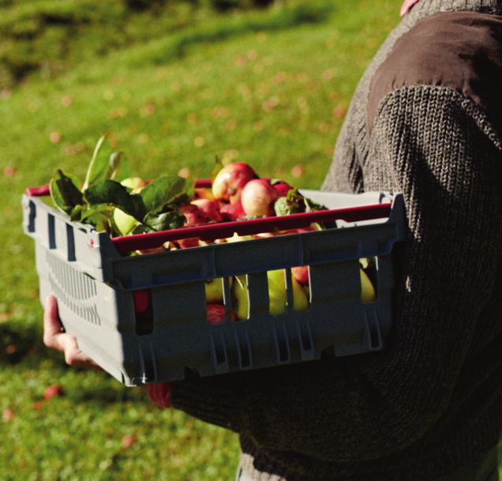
1. which of the green leaf at pixel (116,197) and the red apple at pixel (232,181) does the camera see from farther away
red apple
2. Compare the real-world size of the green leaf at pixel (116,197) and the plastic crate at pixel (183,287). Which is larger?
plastic crate
3. Tell me the distance from the viewpoint to the plastic crate at pixel (183,287). Answer in m. Digits only.
1.20
4. How far do you reckon the plastic crate at pixel (183,287) is from the red apple at pixel (232,181) (m)? Digits only.
0.33
